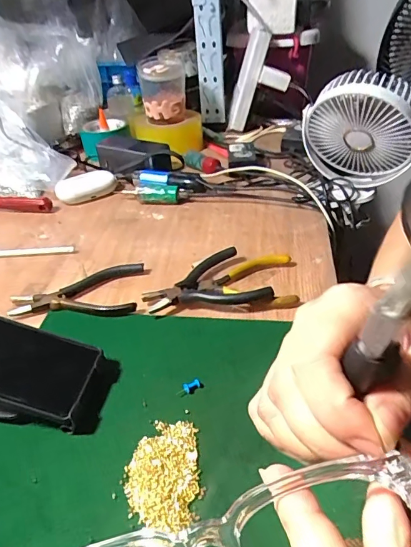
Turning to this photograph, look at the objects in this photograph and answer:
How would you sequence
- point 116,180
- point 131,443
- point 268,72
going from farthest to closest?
1. point 268,72
2. point 116,180
3. point 131,443

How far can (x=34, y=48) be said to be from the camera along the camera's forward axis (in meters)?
0.858

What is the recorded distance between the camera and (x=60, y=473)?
0.307 metres

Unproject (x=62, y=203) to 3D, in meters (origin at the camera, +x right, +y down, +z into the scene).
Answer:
(-0.215, -0.105, 0.648)

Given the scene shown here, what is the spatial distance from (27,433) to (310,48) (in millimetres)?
892

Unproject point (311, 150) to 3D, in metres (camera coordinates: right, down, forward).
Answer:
(0.152, -0.177, 0.620)

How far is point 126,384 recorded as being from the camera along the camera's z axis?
1.208 ft

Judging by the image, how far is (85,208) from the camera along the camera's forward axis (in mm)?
653

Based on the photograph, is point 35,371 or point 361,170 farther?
point 361,170

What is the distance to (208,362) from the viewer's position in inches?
15.16

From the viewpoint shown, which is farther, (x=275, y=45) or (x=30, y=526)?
(x=275, y=45)

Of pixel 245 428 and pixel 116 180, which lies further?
pixel 116 180

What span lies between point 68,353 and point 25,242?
0.270 m

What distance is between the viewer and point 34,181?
65.3cm

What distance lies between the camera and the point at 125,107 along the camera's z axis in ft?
2.859

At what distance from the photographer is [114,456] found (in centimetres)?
31.6

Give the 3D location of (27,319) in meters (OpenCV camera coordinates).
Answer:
(-0.186, 0.048, 0.445)

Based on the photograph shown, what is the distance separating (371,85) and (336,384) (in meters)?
0.475

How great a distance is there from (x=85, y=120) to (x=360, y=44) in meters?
0.732

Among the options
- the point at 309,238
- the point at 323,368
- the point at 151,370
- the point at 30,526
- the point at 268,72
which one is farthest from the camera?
the point at 268,72

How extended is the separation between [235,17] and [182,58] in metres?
0.294

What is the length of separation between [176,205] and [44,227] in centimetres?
18.9

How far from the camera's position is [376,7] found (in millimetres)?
1103
